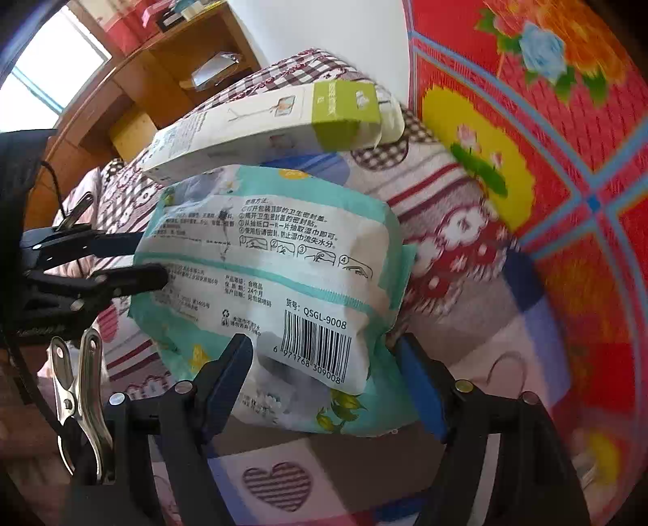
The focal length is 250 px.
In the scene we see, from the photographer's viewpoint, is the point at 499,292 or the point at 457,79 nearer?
the point at 457,79

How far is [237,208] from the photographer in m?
0.119

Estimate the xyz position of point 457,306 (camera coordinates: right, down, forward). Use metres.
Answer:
(0.077, 0.020, 0.130)

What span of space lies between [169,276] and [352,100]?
168mm

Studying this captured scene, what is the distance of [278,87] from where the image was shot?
0.703 ft

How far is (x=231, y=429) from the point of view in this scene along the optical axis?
0.457 feet

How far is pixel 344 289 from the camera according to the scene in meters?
0.097

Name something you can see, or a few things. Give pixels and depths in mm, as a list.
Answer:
- pack (276, 283): 111 mm

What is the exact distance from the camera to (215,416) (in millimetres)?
64

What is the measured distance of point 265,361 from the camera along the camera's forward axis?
11.9 cm

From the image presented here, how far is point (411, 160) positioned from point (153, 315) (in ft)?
0.704

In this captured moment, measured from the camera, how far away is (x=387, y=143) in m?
0.164

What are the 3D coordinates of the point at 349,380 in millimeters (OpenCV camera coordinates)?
(10, 43, 93)

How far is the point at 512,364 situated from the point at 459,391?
3.41 inches

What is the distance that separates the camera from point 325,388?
105 mm

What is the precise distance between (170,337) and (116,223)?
194mm

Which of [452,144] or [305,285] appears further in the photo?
[452,144]

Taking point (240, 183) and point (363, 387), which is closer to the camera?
point (363, 387)
